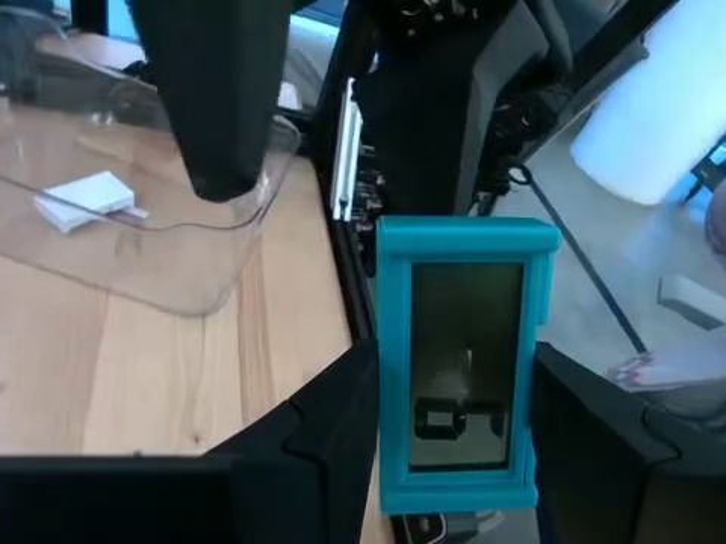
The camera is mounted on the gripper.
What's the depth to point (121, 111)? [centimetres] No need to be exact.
Somewhere near 52 centimetres.

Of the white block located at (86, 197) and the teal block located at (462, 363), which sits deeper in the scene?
The white block, it's more distant.

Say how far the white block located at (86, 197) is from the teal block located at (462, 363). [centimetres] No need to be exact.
My estimate is 41 centimetres.

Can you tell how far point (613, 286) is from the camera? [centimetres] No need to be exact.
Looks like 223 centimetres.

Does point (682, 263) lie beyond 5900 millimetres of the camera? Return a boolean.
False

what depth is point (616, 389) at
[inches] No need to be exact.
I'd say 3 inches.

